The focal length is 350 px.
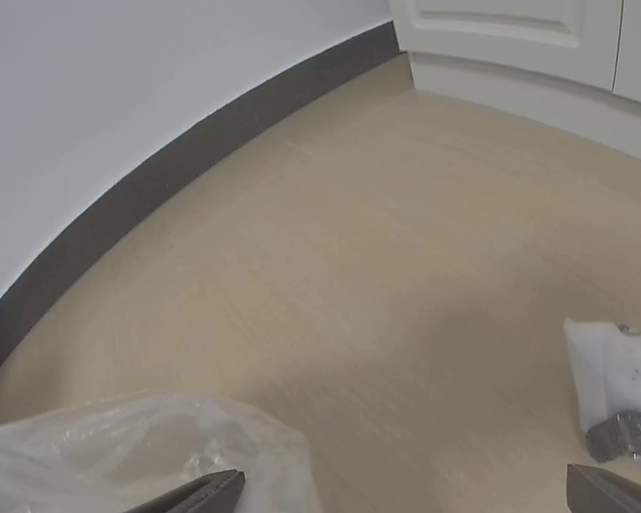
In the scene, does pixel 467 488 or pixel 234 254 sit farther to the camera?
pixel 234 254

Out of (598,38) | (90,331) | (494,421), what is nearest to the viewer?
(494,421)

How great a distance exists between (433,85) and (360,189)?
1.002 ft

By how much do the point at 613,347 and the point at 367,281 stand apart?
0.252m

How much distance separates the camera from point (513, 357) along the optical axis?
0.842 ft

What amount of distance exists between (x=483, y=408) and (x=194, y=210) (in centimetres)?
58.0

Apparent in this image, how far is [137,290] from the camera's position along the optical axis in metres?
0.550

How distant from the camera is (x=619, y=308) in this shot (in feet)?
0.786

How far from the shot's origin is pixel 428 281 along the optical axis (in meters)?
0.345

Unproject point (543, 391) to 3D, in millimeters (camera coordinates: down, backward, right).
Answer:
(106, -227, 175)

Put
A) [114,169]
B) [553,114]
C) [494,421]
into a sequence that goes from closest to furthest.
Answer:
[494,421]
[553,114]
[114,169]

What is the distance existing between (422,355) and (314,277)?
0.166 metres

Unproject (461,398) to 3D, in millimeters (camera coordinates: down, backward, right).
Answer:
(115, -253, 112)

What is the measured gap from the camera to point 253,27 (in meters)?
0.648

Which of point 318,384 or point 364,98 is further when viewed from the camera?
point 364,98

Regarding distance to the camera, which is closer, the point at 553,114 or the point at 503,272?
the point at 503,272

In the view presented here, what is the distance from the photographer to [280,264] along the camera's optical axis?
1.478ft

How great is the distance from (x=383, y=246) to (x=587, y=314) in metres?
0.231

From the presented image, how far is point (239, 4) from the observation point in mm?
613

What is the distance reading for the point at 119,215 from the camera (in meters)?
0.679

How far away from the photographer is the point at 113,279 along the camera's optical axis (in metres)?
0.610

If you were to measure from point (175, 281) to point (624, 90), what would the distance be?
0.655m

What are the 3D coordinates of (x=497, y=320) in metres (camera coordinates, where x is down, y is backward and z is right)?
(0.057, -0.285, 0.159)
